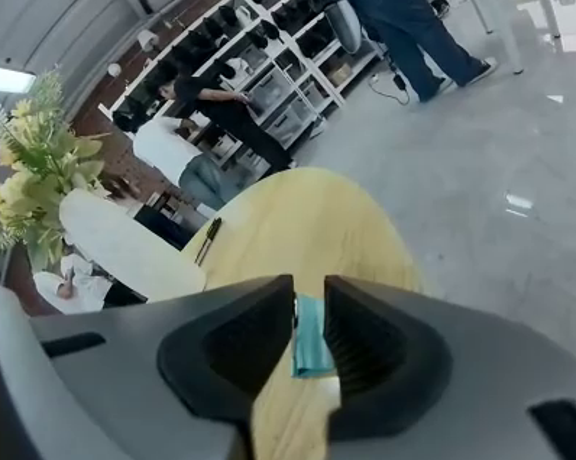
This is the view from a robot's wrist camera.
- point 239,39 distance from viewpoint: 172.0 cm
- point 128,275 distance from viewpoint: 24.0 cm
- point 469,285 distance from viewpoint: 62.6 cm
- point 424,93 distance from viewpoint: 111.5 cm
- point 502,256 distance from viewpoint: 56.2 cm
- point 138,61 distance from viewpoint: 198.4 cm
- distance point 267,129 to point 138,61: 200.5 cm
